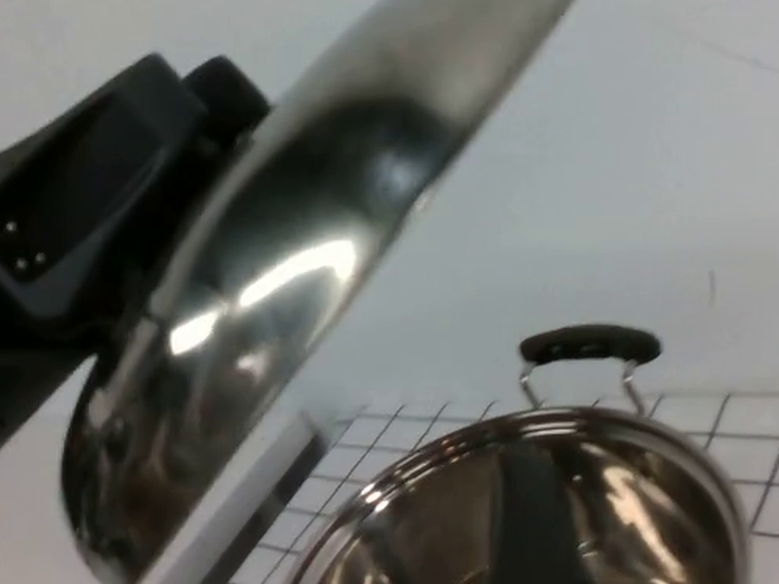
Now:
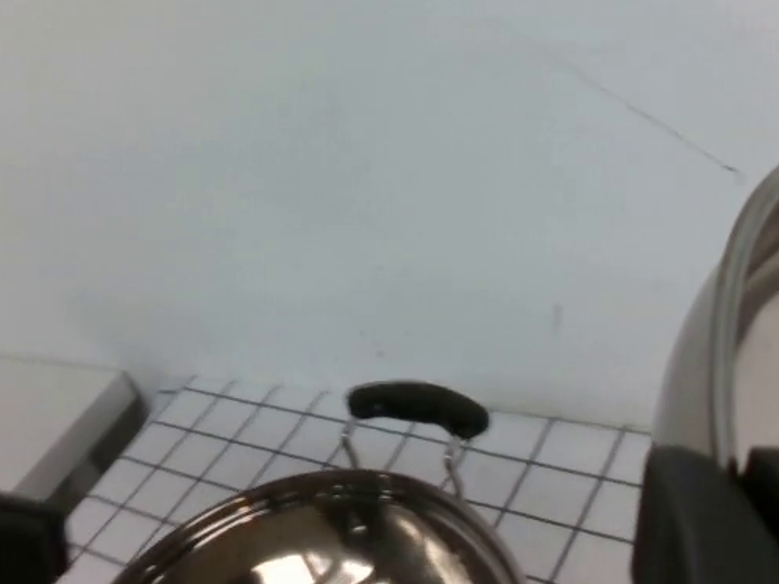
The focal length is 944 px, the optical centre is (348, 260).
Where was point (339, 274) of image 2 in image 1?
[500, 271]
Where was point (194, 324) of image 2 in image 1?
[366, 347]
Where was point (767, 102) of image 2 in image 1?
out of view
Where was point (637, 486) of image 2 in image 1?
out of view
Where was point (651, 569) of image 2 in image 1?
on the gripper
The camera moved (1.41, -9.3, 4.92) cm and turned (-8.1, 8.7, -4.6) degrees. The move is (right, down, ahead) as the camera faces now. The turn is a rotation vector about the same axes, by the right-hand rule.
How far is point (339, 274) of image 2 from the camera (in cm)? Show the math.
Same point in image 1: (500, 271)
Lens distortion: small
Corrected for the turn = (500, 271) rotated by (8.1, -8.7, 4.6) degrees = (360, 144)
Shift in y = 144 - 274 = -130 px
Pixels from centre = 144 - 260 = -116 px
Depth = (focal length * move down - pixels from centre * move ahead) / shift = (944 * (-9.3) - (-116) * 4.92) / (-130) = (-8779.2 - (-570.72)) / (-130) = -8208.48 / (-130) = 63.1 cm
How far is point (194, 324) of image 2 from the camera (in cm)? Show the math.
Same point in image 1: (366, 347)
Lens distortion: small
Corrected for the turn = (366, 347) rotated by (8.1, -8.7, 4.6) degrees = (220, 209)
Shift in y = 209 - 324 = -115 px
Pixels from centre = 209 - 260 = -51 px
Depth = (focal length * move down - pixels from centre * move ahead) / shift = (944 * (-9.3) - (-51) * 4.92) / (-115) = (-8779.2 - (-250.92)) / (-115) = -8528.28 / (-115) = 74.2 cm
